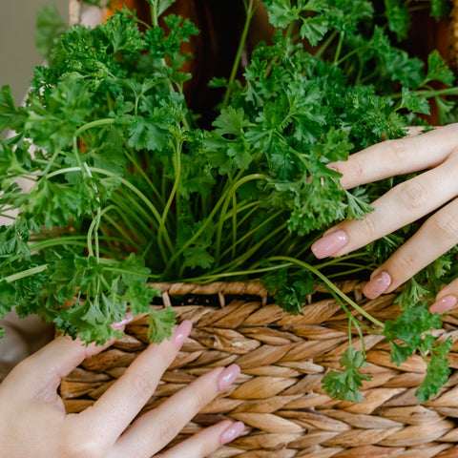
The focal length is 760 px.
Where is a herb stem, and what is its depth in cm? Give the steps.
Pixel: (329, 285)
Edge pixels: (273, 256), (383, 324)
Span in the image = sqrt((383 - 273)**2 + (324 - 256)**2) = 129 px
Real span ~ 5.6 cm
Depth = focal length * real span / span in the image = 760 * 5.6 / 129 = 33.0 cm
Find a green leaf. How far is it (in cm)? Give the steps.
Pixel: (435, 371)
Edge pixels: (423, 402), (448, 337)
Span in the image = sqrt((448 - 423)**2 + (402 - 337)**2) = 70 px
Real span ~ 2.9 cm
Depth = focal length * real span / span in the image = 760 * 2.9 / 70 = 31.5 cm
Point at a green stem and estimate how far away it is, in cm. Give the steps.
Pixel: (170, 199)
Edge pixels: (164, 261), (180, 141)
Span in the image = sqrt((180 - 164)**2 + (261 - 141)**2) = 121 px
Real span ~ 5.6 cm
Depth = focal length * real span / span in the image = 760 * 5.6 / 121 = 35.2 cm
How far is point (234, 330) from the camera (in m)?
0.354
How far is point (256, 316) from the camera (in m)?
0.352
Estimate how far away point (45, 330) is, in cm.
43.2
